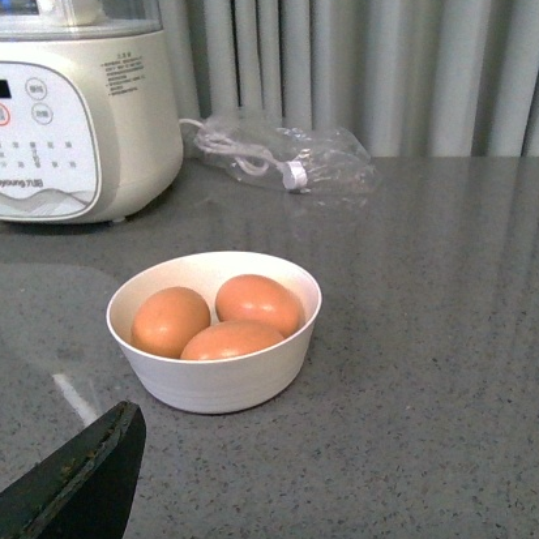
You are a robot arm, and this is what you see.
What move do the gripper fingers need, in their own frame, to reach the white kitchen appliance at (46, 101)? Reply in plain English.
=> Looks like 0.214 meters to the left, 0.002 meters up and 0.357 meters forward.
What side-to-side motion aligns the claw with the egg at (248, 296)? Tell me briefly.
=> It's 0.041 meters to the left.
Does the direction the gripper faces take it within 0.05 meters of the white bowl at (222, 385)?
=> No.
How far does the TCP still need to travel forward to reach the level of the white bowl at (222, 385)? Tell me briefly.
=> 0.122 meters more.
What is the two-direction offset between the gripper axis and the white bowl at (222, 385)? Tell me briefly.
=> Shift 0.048 meters to the left and 0.093 meters down.
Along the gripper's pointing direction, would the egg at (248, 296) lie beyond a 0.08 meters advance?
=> Yes.
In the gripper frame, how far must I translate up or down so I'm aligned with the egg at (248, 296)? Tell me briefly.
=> You'd move 0.082 meters down.
